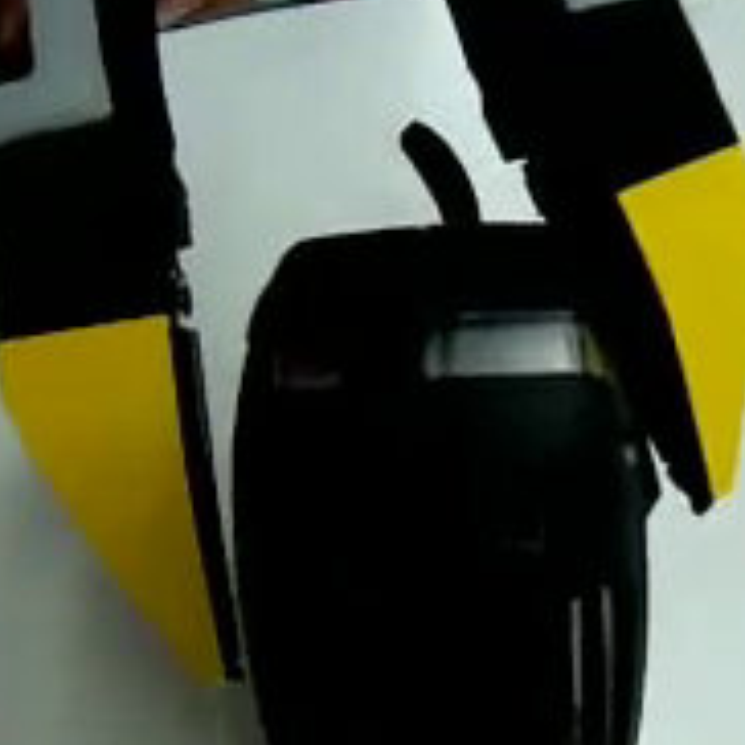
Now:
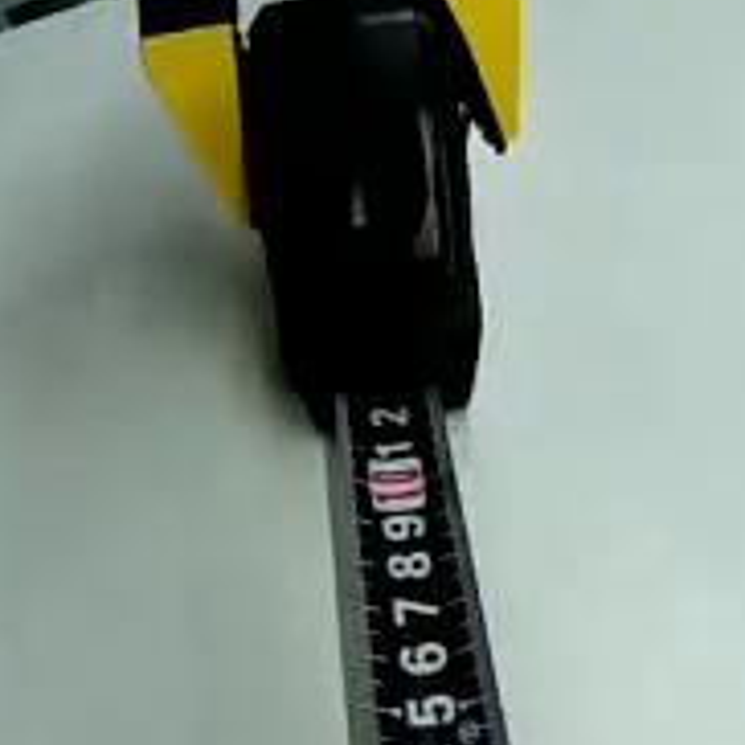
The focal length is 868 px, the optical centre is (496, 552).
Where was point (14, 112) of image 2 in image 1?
out of view
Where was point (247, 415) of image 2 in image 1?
out of view
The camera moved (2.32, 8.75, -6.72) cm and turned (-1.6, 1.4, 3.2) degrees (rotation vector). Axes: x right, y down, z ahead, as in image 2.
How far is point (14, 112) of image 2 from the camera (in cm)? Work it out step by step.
In image 1: out of view, so can't triangulate
Depth ≈ 34.8 cm
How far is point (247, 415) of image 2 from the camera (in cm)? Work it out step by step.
In image 1: out of view, so can't triangulate
Depth ≈ 20.0 cm
